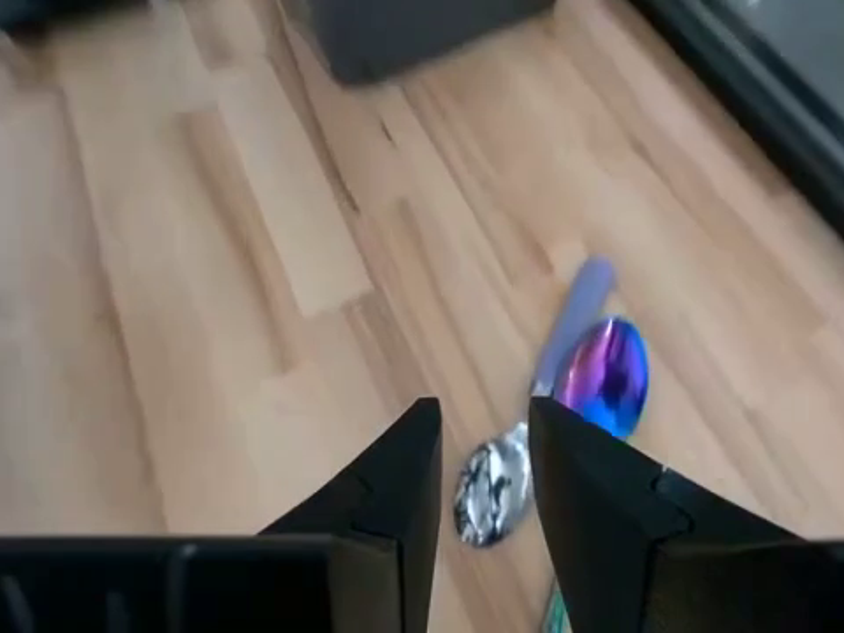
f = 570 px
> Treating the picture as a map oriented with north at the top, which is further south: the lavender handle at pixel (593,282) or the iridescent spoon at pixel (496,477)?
The iridescent spoon.
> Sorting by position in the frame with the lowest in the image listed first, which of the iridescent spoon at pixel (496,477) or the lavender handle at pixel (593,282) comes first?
The iridescent spoon.
